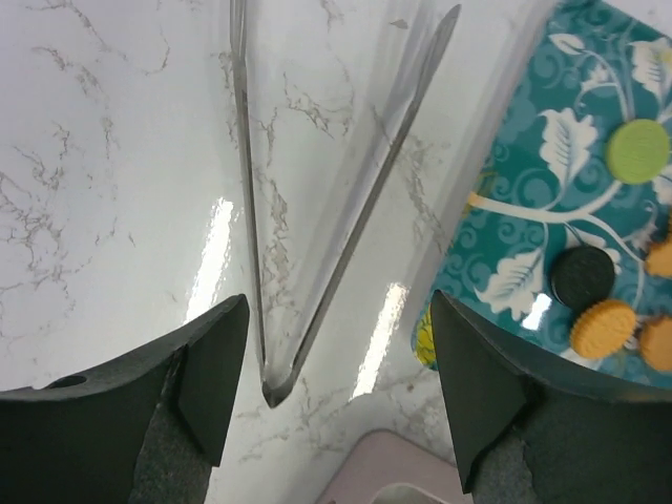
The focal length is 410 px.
Prompt: How far is the point at <32, 225> from the point at <423, 343> (m)?
Response: About 0.270 metres, straight-line.

Prompt: How far away from the viewer does the point at <563, 43> sit (m)?
Response: About 0.274 metres from the camera.

Prompt: The point at <243, 478> — depth (m)?
Response: 0.300 metres or so.

Prompt: Which is at a greater distance from the camera, the point at <137, 439> or the point at <194, 181>?
Response: Looks like the point at <194, 181>.

Prompt: What's the as-the-crow-flies distance from the point at <563, 43> to the point at <137, 439> (m)?
Response: Just about 0.325 metres.

Prompt: Not the pixel distance, the real one: how far is the point at <243, 478> from the point at <194, 181> (m)?
Response: About 0.216 metres, straight-line.

